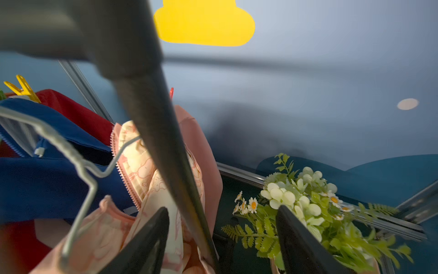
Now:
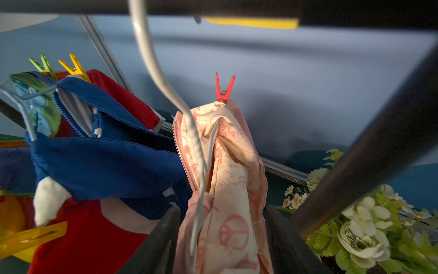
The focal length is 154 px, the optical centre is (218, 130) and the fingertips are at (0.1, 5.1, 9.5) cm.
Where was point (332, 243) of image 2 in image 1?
[275, 245]
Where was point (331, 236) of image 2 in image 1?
[276, 238]
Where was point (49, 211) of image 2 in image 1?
out of view
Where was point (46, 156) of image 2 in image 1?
out of view
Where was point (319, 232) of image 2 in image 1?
[266, 235]
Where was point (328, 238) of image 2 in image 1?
[273, 240]
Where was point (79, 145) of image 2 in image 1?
[12, 165]
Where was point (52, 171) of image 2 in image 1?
out of view
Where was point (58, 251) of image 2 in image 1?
out of view
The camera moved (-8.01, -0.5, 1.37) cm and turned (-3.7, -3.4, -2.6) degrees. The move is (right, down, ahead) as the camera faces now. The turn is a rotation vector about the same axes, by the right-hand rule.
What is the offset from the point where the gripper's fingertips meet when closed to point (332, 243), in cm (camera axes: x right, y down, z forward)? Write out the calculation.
Match in image 1: (275, 245)
Lens distortion: small
Corrected for the turn = (275, 245) rotated by (3.7, 3.4, 2.6) degrees = (278, 235)
Disparity in x = 278 − 332 = -54 px
Pixels from centre = 278 − 218 = 60 px
Depth = (focal length × move right − pixels from centre × move ahead) ÷ disparity = (154 × (-8.01) − 60 × 1.37) ÷ (-54) = (-1233.54 − 82.2) ÷ (-54) = -1315.74 ÷ (-54) = 24.4 cm
Right of the camera ≈ 18.0 cm
Down from the camera ≈ 16.9 cm
From the fingertips = (right, down, depth) − fingertips = (18.0, 16.9, 24.4) − (0.1, 5.1, 9.5) = (17.9, 11.8, 14.9) cm
Would closing now pinch that exact spot? no
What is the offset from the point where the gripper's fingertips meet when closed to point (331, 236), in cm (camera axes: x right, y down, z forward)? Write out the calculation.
Match in image 1: (276, 238)
Lens distortion: small
Corrected for the turn = (276, 238) rotated by (3.7, 3.4, 2.6) degrees = (279, 229)
Disparity in x = 279 − 331 = -52 px
Pixels from centre = 279 − 218 = 61 px
Depth = (focal length × move right − pixels from centre × move ahead) ÷ disparity = (154 × (-8.01) − 61 × 1.37) ÷ (-52) = (-1233.54 − 83.57) ÷ (-52) = -1317.11 ÷ (-52) = 25.3 cm
Right of the camera ≈ 18.7 cm
Down from the camera ≈ 16.5 cm
From the fingertips = (right, down, depth) − fingertips = (18.7, 16.5, 25.3) − (0.1, 5.1, 9.5) = (18.6, 11.4, 15.8) cm
Would closing now pinch that exact spot? no
